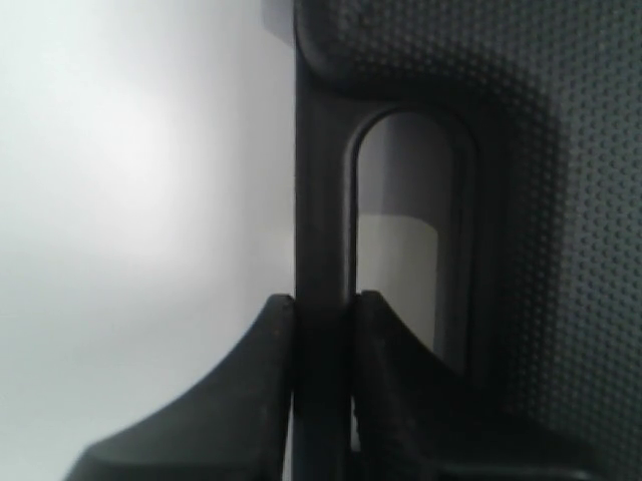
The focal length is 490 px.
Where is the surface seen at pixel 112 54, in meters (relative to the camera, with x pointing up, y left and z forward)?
(0.047, 0.060, 0.144)

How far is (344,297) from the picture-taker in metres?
0.107

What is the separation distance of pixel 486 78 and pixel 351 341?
59 mm

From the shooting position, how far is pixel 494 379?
0.320ft

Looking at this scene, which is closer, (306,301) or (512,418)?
(512,418)

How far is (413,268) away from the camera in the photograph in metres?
0.146

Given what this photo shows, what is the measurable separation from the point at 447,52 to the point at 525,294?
0.149ft

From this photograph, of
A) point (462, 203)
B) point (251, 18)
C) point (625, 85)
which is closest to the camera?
point (625, 85)

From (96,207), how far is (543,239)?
0.124 m

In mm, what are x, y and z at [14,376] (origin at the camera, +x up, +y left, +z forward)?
(-50, 97, 159)

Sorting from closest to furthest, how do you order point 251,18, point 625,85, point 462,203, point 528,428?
point 528,428 < point 625,85 < point 462,203 < point 251,18

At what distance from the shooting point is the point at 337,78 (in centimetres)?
9.3

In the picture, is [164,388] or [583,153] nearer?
[583,153]

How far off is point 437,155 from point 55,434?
0.149m

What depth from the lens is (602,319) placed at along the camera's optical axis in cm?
8.7

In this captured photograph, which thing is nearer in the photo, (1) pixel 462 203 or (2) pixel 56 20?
(1) pixel 462 203

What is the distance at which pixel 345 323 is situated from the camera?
0.107 m

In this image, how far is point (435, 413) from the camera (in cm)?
6.7

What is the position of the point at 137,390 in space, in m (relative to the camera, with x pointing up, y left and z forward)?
(-0.054, 0.057, 0.158)

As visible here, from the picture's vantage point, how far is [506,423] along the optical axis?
64 millimetres

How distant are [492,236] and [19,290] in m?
0.141

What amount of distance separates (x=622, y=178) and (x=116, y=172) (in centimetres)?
12.9

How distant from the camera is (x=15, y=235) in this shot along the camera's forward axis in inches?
6.02
